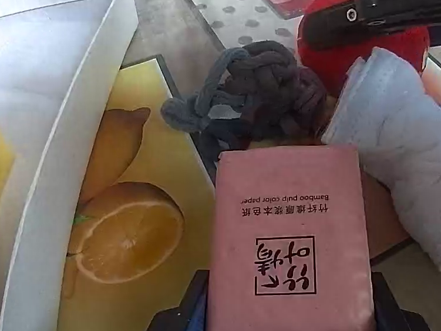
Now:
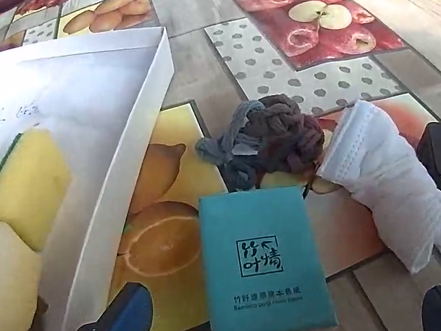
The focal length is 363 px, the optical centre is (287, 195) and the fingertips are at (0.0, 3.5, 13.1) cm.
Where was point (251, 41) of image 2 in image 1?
out of view
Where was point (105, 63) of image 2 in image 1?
[57, 18]
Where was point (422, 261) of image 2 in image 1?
out of view
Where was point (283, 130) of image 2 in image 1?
[275, 85]
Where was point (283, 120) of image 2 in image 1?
[275, 73]
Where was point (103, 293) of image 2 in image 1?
[48, 307]
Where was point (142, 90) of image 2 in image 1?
[94, 43]
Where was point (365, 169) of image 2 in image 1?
[384, 136]
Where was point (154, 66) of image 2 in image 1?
[109, 14]
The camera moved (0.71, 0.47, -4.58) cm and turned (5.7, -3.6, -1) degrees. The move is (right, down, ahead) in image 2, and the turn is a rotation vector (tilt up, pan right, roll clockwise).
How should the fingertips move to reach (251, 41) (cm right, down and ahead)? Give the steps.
Same point in image 1: out of view, so can't triangulate
Depth ≈ 30.0 cm
Right of the camera ≈ -3.2 cm
Down from the camera ≈ -13.6 cm
From the fingertips = (right, down, depth) - fingertips = (-3.2, -13.6, 30.0) - (0.0, 3.5, 13.1) = (-3.2, -17.1, 16.9) cm
Is that point where the fingertips would close? no
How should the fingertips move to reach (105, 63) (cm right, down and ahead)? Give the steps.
Same point in image 1: (57, 18)
Lens distortion: too large to triangulate
Depth ≈ 25.8 cm
Right of the camera ≈ -15.0 cm
Down from the camera ≈ -10.8 cm
From the fingertips = (right, down, depth) - fingertips = (-15.0, -10.8, 25.8) - (0.0, 3.5, 13.1) = (-15.0, -14.3, 12.7) cm
Is that point where the fingertips would close? no
